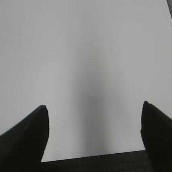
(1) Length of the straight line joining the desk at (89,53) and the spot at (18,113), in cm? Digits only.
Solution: 20.5
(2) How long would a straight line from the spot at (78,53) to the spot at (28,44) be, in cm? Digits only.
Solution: 12.0
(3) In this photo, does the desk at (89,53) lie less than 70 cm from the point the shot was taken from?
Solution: Yep.
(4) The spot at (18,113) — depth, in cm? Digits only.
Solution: 37.8
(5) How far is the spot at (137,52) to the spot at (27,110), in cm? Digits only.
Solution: 29.1
